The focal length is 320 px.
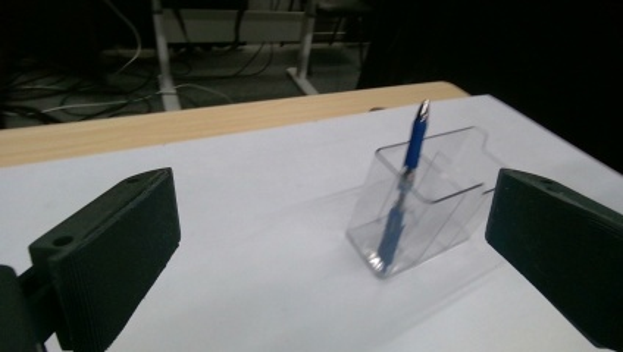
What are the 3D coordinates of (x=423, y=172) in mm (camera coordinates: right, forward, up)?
(105, 298, 4)

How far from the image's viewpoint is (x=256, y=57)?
2084mm

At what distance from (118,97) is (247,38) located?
2.248ft

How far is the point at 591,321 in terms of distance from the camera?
0.226 feet

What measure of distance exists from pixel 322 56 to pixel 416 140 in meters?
2.173

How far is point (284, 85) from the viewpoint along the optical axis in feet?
6.146

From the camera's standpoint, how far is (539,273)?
80 millimetres

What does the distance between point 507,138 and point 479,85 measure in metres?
0.716

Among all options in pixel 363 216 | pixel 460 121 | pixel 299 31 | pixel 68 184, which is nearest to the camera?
pixel 363 216

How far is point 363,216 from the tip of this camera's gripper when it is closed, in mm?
173

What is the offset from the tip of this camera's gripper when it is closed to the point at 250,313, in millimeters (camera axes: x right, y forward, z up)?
(-56, 129, -102)

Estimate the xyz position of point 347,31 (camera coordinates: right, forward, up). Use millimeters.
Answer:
(266, 2366, 1079)

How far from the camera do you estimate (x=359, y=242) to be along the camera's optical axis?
293 millimetres

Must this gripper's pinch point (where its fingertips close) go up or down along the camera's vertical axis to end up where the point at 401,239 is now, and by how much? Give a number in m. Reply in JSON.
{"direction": "down", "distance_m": 0.047}

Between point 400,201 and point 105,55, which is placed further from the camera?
point 105,55

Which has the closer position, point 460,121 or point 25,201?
point 25,201

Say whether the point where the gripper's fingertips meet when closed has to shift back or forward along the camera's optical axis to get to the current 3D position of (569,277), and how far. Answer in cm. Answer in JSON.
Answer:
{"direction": "back", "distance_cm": 3.9}

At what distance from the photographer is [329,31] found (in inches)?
91.22

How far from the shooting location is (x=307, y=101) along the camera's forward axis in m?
0.528

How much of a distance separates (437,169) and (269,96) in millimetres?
1556

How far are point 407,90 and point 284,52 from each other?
70.00 inches

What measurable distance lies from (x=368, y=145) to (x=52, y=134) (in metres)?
0.390

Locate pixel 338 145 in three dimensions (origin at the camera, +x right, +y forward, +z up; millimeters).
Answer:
(35, 418, 40)

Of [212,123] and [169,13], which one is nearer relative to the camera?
[212,123]

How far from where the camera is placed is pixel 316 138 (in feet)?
1.382

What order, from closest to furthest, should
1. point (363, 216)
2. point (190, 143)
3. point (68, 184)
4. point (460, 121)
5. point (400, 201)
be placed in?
point (400, 201) < point (363, 216) < point (68, 184) < point (190, 143) < point (460, 121)

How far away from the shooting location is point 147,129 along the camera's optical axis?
1.346 ft
